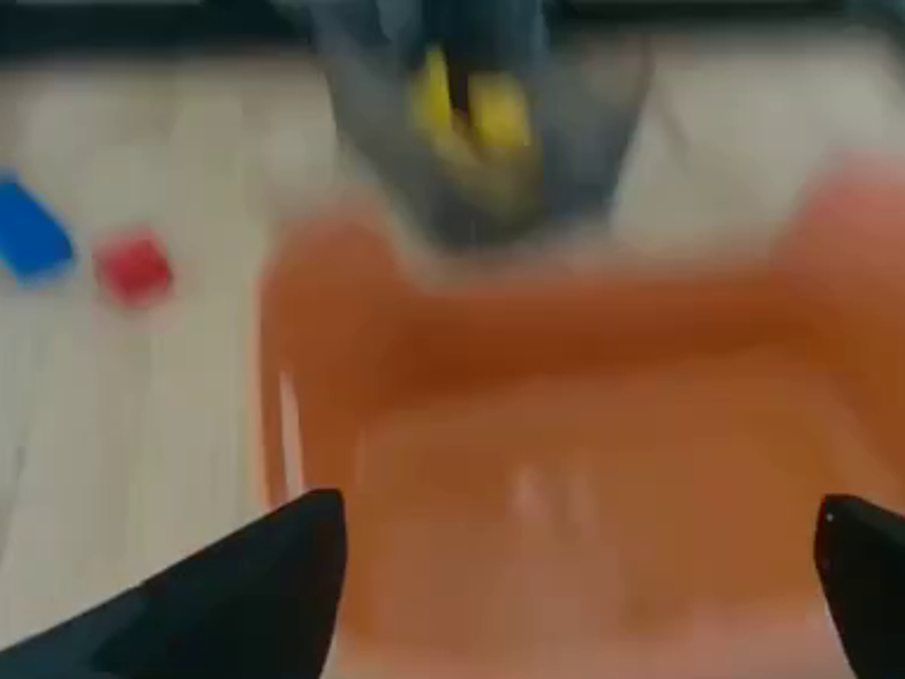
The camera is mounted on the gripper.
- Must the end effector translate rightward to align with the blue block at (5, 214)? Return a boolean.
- false
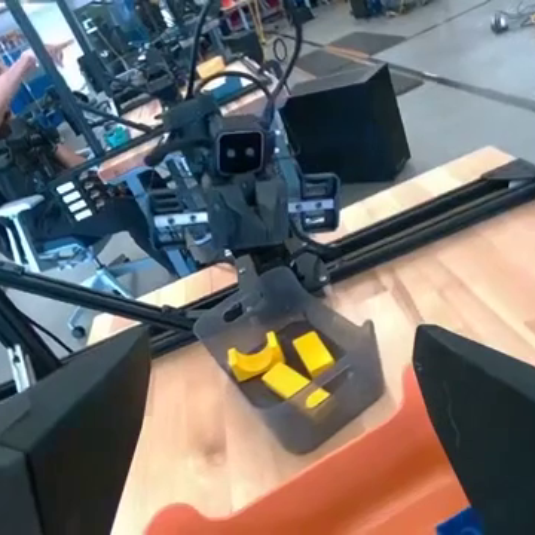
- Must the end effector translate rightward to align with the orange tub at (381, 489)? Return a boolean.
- true
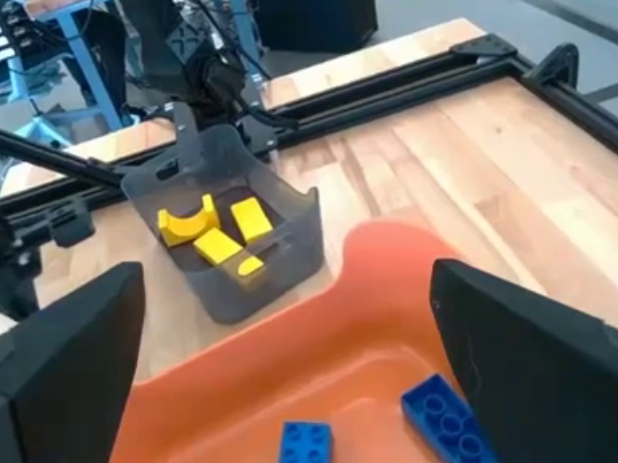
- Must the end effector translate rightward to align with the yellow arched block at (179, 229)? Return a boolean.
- false
